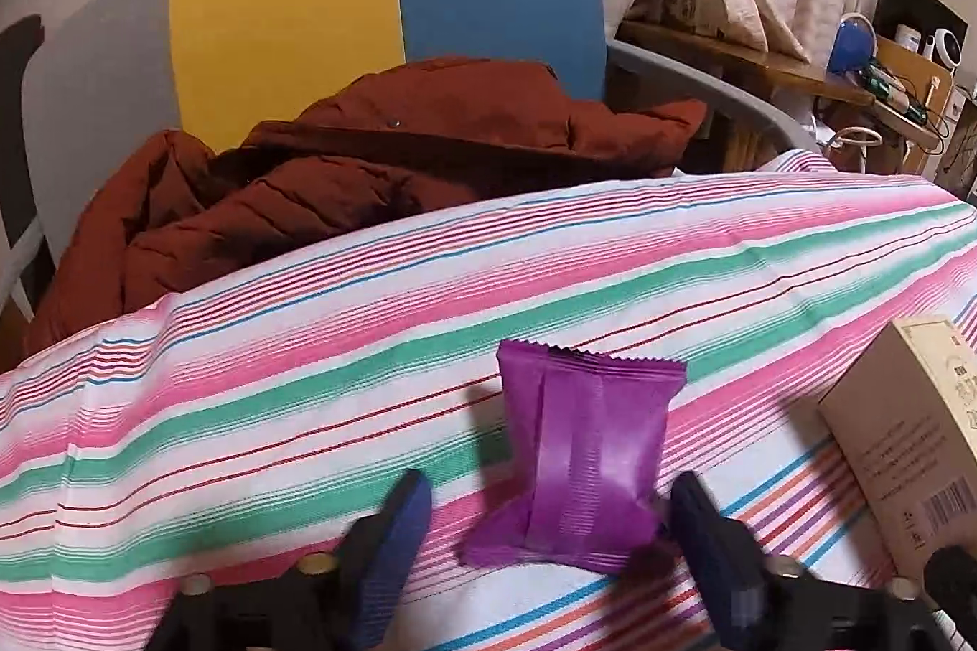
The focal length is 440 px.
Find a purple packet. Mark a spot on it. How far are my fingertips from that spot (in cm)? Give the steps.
Where the fingertips would meet: at (548, 472), depth ≈ 13.1 cm
Purple packet: at (585, 418), depth ≈ 10.9 cm
Forward = object depth - fingertip depth = 10.9 - 13.1 = -2.2 cm
Right of the fingertips ≈ 0.9 cm
Down from the fingertips ≈ -1.9 cm
Distance = √(forward² + right² + down²) = √((-2.2)² + 0.9² + (-1.9)²) = 3.0 cm
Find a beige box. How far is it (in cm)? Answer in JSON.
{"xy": [919, 421], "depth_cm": 9.9}
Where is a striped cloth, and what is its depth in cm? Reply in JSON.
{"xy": [218, 431], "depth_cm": 12.4}
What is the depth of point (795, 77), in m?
0.623
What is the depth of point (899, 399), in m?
0.107
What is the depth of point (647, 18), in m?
0.857
